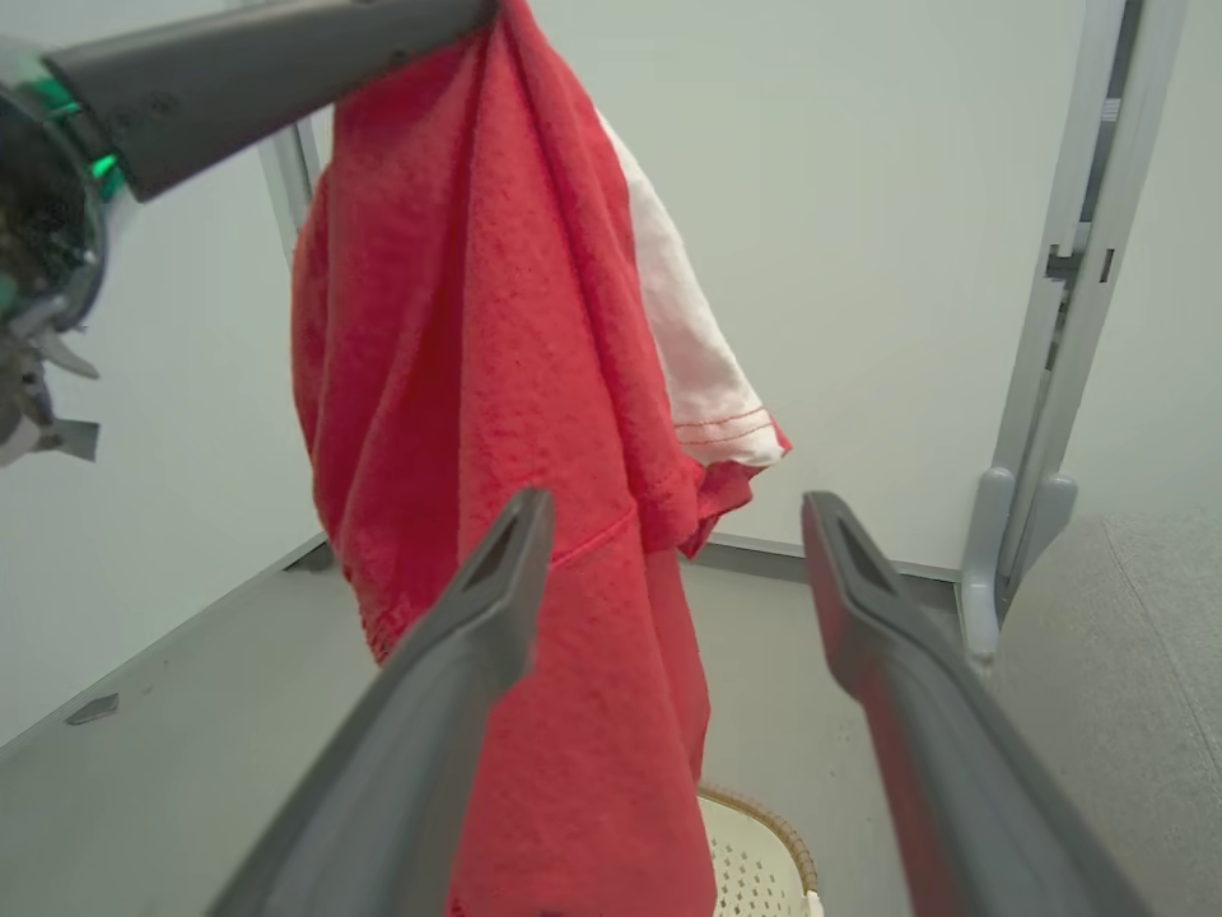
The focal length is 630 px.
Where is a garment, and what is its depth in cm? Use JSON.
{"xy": [476, 354], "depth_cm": 13.5}
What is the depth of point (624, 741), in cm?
15.0
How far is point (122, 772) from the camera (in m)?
0.687
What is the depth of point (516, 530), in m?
0.100
